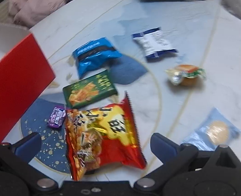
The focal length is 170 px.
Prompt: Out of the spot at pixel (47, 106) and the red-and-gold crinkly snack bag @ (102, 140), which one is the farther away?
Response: The spot at pixel (47, 106).

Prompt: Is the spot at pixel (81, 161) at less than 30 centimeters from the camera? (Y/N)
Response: Y.

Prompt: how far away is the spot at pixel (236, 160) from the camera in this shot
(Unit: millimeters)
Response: Approx. 71 millimeters.

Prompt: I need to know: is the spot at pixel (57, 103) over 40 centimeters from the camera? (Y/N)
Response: N.

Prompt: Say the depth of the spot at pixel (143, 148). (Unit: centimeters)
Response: Approx. 22.2 centimeters.

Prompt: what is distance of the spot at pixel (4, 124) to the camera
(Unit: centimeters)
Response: Approx. 23.3 centimeters.

